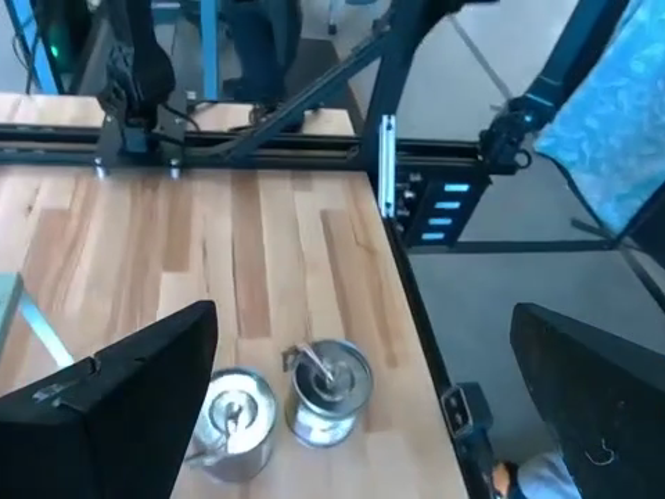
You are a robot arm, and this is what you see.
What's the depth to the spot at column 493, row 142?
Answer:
Approximately 0.800 metres
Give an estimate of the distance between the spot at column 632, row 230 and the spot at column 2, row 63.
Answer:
Approximately 3.165 metres
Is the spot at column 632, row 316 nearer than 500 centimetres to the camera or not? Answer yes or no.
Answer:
Yes
